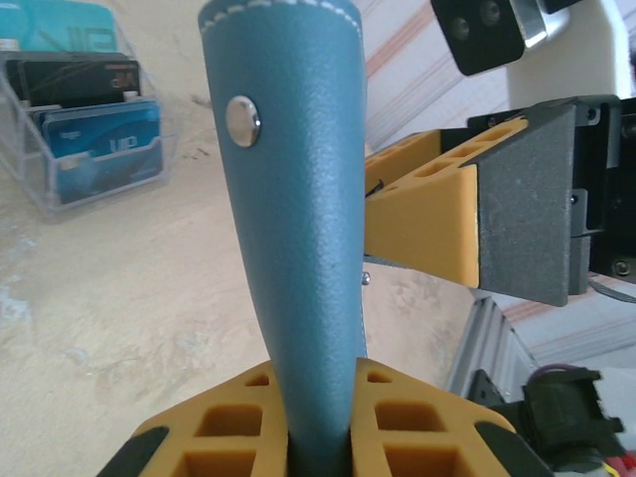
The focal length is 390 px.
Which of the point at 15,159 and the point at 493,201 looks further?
the point at 15,159

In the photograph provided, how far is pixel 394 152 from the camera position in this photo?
167 mm

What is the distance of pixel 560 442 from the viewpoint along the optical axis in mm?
369

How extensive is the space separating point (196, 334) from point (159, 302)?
3.6cm

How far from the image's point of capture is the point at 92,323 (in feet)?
0.796

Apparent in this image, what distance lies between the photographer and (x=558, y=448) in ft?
1.236

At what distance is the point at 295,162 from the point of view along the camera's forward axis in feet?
0.160

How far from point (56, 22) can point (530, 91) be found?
0.289 metres

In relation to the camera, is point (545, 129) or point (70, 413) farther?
point (70, 413)

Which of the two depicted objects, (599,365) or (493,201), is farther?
(599,365)

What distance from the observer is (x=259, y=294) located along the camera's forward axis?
0.184ft

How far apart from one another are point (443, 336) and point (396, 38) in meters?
0.505

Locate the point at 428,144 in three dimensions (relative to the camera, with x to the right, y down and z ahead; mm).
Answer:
(50, -40, 168)

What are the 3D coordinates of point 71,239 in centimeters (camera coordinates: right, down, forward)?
(-16.3, 0.3, 25.7)

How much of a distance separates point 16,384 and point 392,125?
26.13 inches

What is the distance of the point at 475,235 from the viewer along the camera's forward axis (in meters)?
0.109

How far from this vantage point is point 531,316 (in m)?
0.705
